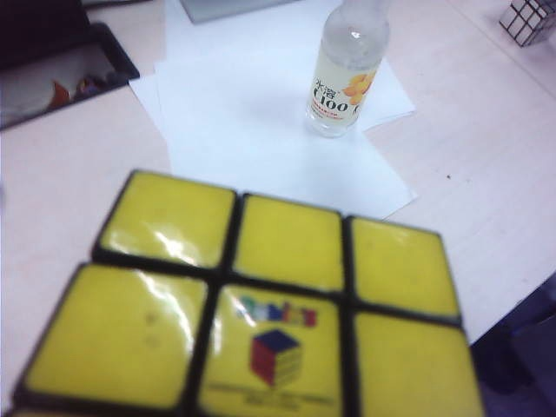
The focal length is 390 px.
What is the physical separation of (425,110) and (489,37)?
0.198 m

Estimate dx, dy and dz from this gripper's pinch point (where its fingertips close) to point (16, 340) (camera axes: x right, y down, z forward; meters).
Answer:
(-0.221, 0.074, 0.243)

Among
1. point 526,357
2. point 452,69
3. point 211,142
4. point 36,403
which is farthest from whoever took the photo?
point 526,357

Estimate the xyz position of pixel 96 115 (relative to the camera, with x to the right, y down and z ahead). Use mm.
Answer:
(-212, -105, 446)

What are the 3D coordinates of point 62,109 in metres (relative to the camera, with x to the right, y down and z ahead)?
(-0.249, -0.113, 0.444)

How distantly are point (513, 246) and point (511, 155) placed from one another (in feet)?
0.415

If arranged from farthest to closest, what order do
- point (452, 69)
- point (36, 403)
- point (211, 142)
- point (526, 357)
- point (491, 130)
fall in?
point (526, 357) → point (452, 69) → point (491, 130) → point (211, 142) → point (36, 403)

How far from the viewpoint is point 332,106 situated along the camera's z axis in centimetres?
42.6

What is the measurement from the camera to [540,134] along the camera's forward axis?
0.526m

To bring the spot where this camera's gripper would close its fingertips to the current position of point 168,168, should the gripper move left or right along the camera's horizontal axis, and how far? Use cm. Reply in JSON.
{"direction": "left", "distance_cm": 11.7}

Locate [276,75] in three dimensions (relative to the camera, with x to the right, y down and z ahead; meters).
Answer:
(-0.011, -0.173, 0.508)

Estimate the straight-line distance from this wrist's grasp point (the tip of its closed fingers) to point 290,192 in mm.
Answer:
347

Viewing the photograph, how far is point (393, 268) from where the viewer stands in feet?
0.210

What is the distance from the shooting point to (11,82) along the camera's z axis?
0.452 meters

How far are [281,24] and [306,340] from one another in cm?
56.6

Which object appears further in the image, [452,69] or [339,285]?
[452,69]

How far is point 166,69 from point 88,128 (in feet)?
0.393

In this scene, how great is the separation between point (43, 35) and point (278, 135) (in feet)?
0.997

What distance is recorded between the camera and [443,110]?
521mm

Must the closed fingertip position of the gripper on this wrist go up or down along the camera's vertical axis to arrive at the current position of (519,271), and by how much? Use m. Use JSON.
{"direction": "down", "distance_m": 0.030}

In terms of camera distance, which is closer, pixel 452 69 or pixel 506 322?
pixel 452 69

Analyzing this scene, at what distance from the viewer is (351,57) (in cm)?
37.2

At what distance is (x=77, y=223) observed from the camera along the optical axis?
39.0cm

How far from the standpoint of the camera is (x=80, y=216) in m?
0.393

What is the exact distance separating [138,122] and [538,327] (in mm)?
1312

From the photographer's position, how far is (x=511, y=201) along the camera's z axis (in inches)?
18.59

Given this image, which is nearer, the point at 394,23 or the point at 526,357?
the point at 394,23
